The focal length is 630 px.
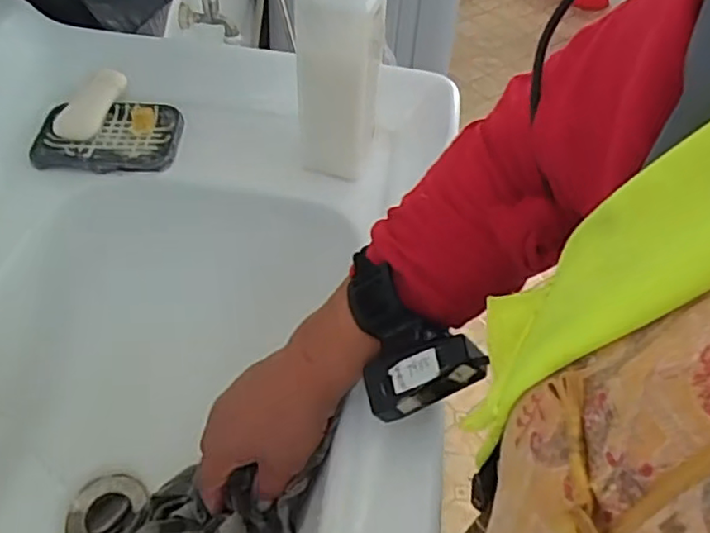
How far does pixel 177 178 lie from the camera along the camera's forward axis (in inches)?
22.45

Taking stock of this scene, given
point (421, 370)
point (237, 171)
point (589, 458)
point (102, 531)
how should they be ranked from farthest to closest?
point (237, 171), point (102, 531), point (421, 370), point (589, 458)

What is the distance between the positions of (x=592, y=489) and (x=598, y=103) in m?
0.158

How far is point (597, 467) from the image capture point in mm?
184

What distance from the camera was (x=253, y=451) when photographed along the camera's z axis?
17.08 inches

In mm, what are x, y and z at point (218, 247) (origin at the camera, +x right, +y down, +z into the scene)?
(-117, -18, 559)

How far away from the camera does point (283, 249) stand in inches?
22.16

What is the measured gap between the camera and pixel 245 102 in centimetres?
64.0

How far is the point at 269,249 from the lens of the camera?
1.845 feet

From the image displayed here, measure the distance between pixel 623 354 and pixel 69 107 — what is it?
570mm

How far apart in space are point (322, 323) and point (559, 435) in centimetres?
23.9

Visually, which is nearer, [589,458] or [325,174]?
[589,458]

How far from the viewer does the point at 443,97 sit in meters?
0.603

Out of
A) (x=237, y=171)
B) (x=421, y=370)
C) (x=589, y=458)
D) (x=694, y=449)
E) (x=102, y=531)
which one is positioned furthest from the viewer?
(x=237, y=171)

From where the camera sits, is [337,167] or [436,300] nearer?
[436,300]

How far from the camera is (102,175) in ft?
1.862

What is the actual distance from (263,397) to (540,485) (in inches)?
10.06

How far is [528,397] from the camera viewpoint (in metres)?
0.228

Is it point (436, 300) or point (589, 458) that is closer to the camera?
point (589, 458)

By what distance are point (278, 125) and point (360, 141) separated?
103 mm

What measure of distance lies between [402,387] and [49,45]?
48.9 centimetres

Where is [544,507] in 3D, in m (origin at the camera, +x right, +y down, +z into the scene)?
(0.060, 0.075, 0.205)

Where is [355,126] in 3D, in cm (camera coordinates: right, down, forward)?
(0.1, -12.5, 55.5)
